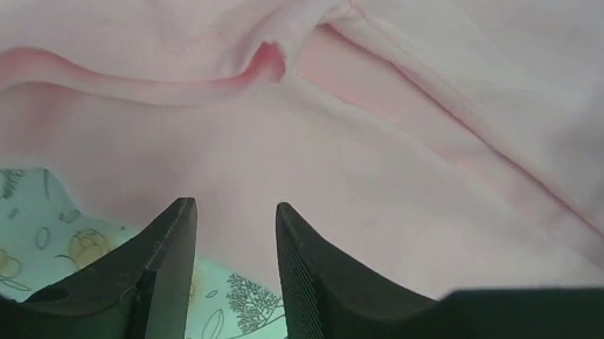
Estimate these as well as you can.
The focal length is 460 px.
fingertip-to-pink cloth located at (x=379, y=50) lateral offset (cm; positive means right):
6.7
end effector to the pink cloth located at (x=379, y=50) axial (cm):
9.0
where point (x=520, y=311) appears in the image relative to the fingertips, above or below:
below
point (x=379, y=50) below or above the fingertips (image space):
above
